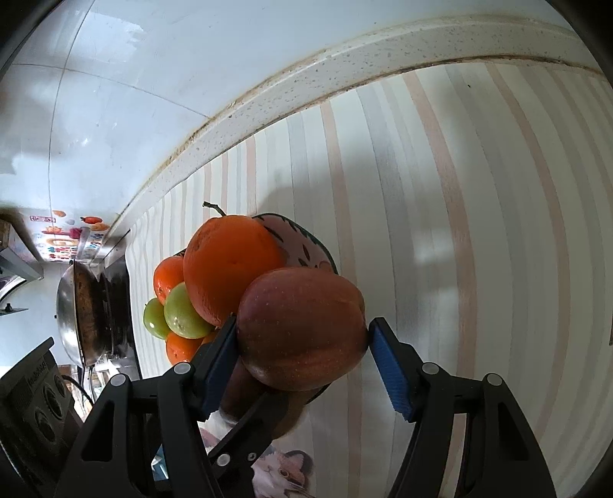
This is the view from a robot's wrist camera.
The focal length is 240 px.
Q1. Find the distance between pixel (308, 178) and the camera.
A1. 197 mm

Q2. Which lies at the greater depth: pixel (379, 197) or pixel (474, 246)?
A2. pixel (379, 197)

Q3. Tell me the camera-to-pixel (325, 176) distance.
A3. 188 mm

